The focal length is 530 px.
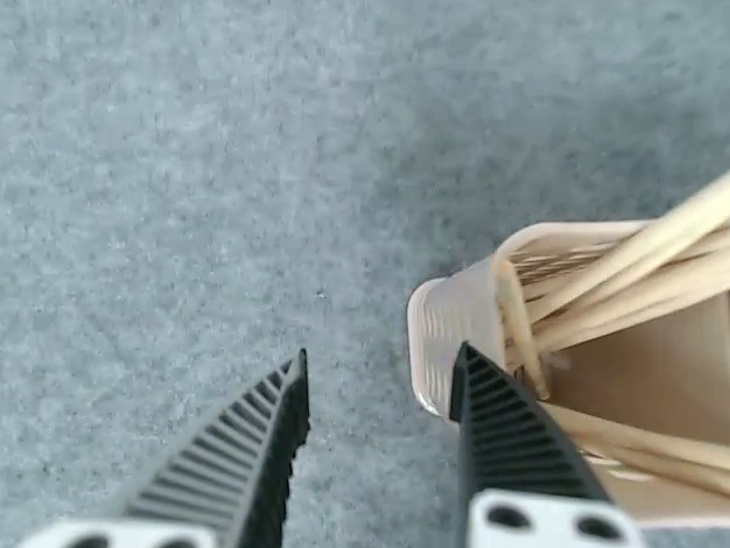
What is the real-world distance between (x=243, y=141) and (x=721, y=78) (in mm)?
236

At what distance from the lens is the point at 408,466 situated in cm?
26.0

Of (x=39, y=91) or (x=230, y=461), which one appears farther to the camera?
(x=39, y=91)

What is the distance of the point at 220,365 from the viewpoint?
0.253 meters

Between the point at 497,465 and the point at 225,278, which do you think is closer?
the point at 497,465

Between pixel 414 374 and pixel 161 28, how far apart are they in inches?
8.09

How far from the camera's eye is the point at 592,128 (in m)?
0.260

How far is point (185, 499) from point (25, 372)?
8.54 inches

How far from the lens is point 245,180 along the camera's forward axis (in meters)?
0.254

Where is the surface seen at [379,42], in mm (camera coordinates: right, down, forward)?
(7, -112, 255)

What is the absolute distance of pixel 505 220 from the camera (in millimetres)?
259

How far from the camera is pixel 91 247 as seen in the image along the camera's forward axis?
9.88 inches

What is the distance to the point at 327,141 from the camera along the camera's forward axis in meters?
0.255

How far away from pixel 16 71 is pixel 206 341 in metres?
0.160

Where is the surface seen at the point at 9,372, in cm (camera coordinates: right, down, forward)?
(-17.0, 4.7, 25.1)

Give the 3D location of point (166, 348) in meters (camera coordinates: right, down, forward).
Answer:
(-0.094, 0.035, 0.251)

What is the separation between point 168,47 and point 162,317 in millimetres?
130

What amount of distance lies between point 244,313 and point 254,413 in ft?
0.513

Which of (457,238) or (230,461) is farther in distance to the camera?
(457,238)

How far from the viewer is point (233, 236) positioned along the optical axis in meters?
0.253

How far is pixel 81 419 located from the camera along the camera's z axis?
25.1 centimetres
